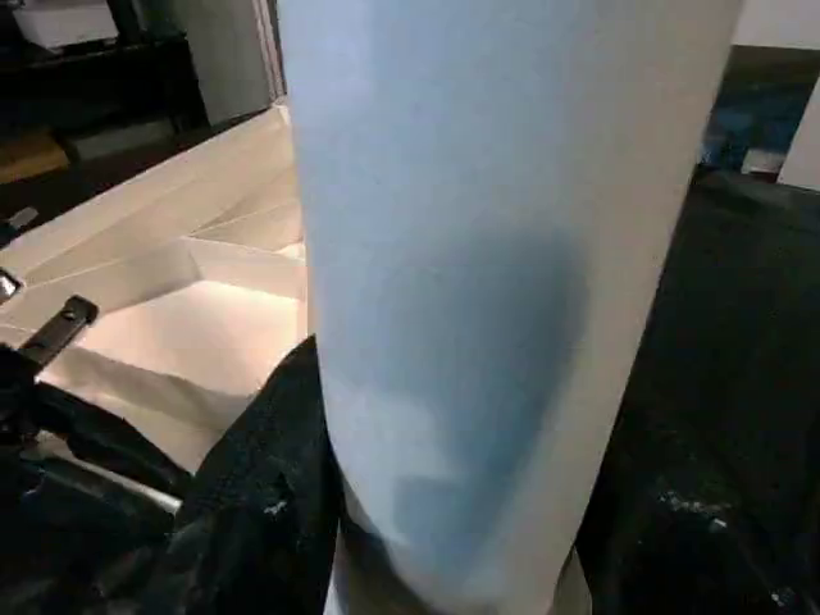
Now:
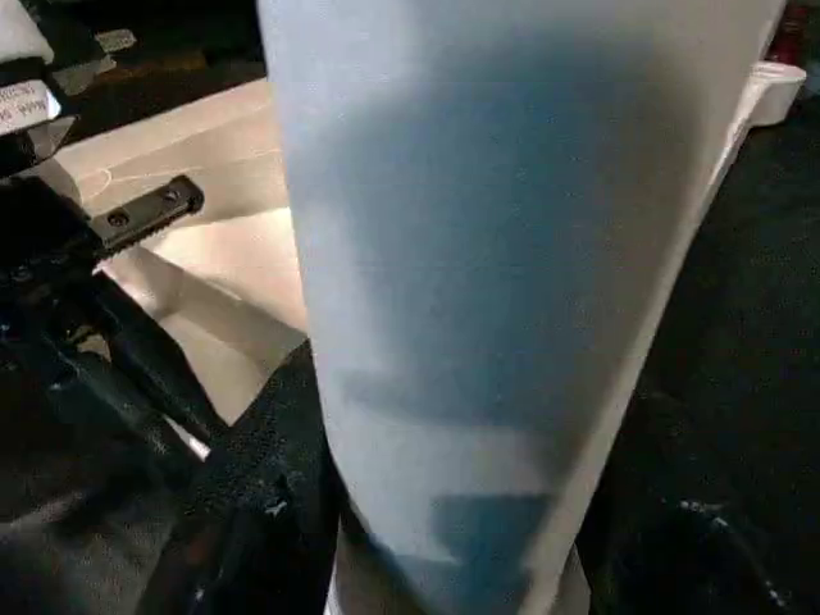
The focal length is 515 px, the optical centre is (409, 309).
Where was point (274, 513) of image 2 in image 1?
on the gripper
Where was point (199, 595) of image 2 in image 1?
on the gripper
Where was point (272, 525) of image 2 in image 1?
on the gripper
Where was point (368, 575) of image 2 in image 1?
on the gripper
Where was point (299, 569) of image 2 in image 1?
on the gripper
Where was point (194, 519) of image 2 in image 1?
on the gripper
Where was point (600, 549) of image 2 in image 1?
on the gripper
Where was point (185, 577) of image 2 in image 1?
on the gripper
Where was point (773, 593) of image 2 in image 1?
on the gripper
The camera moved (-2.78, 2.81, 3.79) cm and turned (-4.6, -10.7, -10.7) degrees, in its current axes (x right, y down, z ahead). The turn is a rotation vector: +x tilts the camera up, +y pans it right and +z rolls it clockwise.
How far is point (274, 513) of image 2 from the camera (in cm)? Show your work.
Same point in image 1: it moves with the camera, so can't triangulate
Depth by eye ≈ 6.2 cm
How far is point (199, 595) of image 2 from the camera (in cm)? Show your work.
Same point in image 1: it moves with the camera, so can't triangulate
Depth by eye ≈ 5.2 cm
